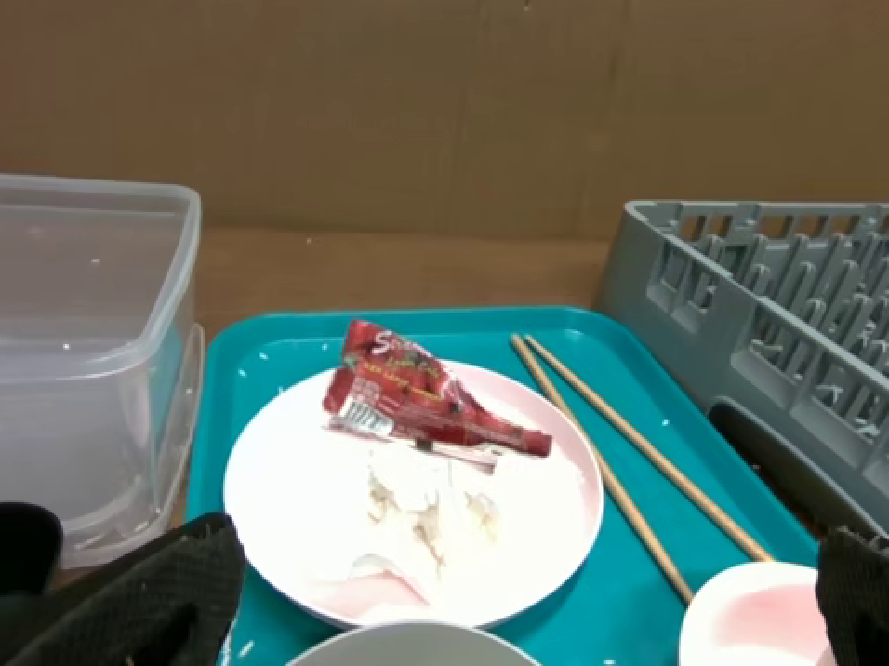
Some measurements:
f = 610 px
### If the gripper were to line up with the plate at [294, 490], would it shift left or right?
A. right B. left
B

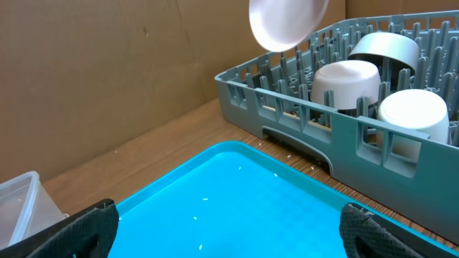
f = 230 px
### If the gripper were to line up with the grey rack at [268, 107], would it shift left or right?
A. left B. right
B

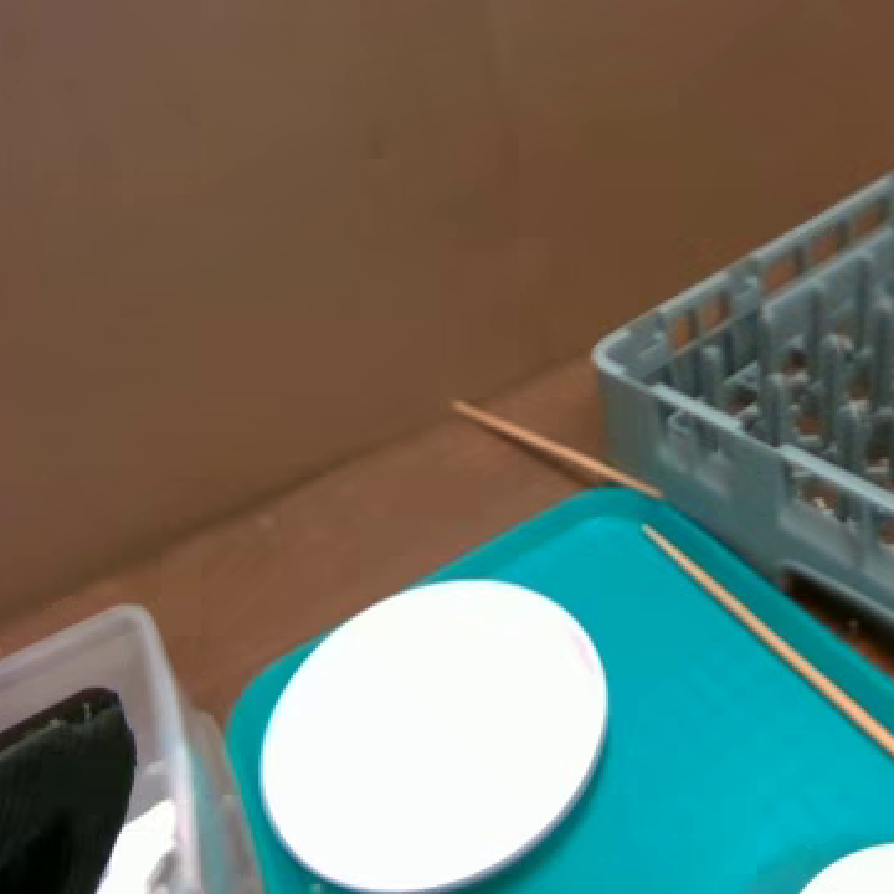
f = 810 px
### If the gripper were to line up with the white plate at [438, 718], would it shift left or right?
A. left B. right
A

